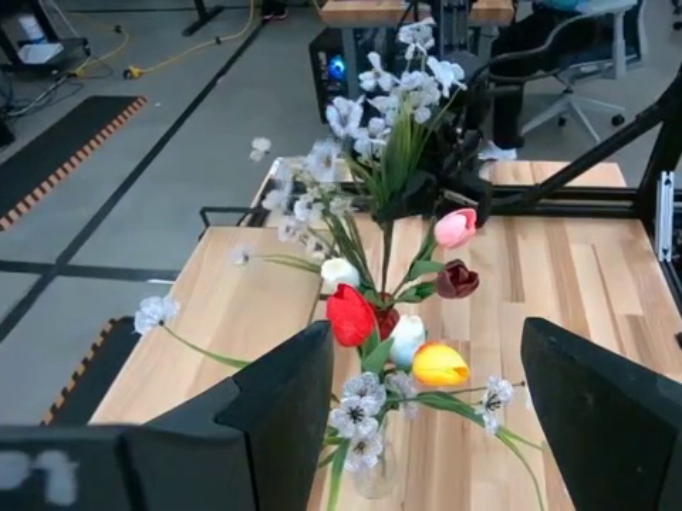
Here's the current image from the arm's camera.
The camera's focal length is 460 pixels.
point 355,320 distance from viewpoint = 33.6 centimeters
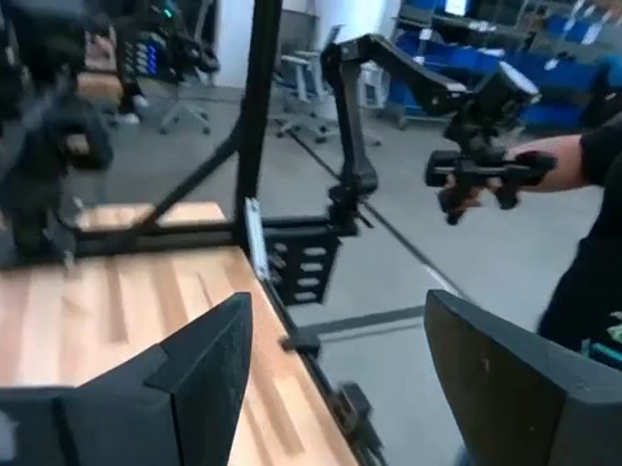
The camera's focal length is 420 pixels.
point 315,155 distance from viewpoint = 405.4 centimeters
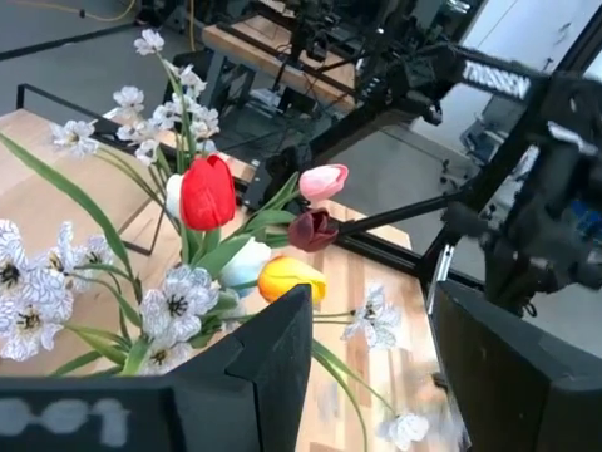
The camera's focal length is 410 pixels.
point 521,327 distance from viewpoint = 7.4 centimeters
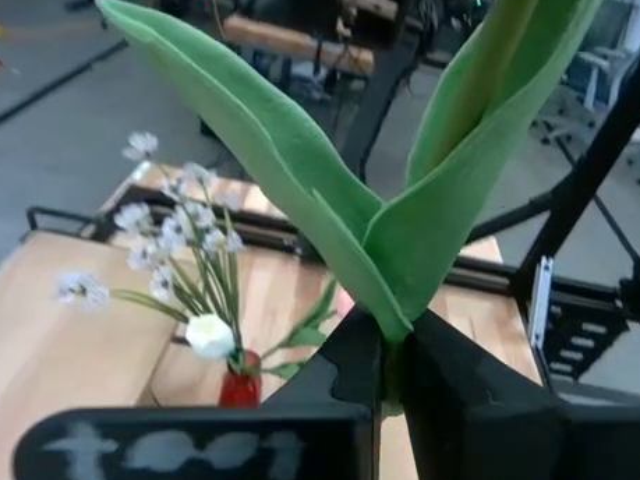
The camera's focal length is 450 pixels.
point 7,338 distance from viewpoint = 42.7 centimeters
